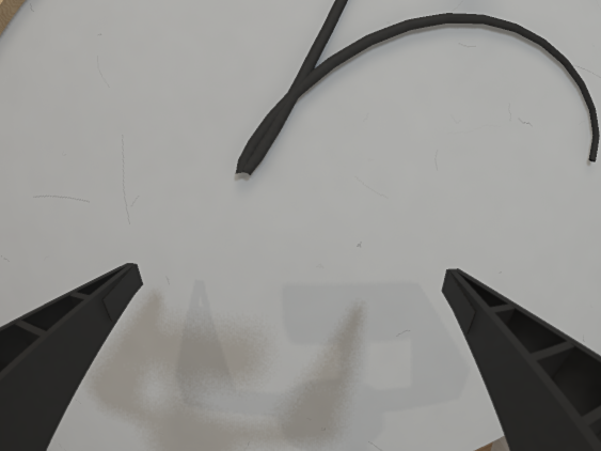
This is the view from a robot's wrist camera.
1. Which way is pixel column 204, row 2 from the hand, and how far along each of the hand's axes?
The fingertips will meet pixel column 204, row 2 after a gripper-frame move of 0.046 metres left, 0.105 metres up and 0.067 metres forward.
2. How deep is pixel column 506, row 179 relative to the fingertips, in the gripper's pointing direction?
In the gripper's forward direction, the gap from the tips to pixel column 506, row 179 measures 0.060 metres.
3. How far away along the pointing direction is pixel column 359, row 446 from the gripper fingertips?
To be level with pixel column 359, row 446, the gripper must still advance 0.021 metres.
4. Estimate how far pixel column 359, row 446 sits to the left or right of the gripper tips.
Relative to the jaws, the side-to-side position of pixel column 359, row 446 is 0.041 metres right.
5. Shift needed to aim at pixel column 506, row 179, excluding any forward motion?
For the TCP to aim directly at pixel column 506, row 179, the required in-plane correction is 0.112 metres right and 0.018 metres up.
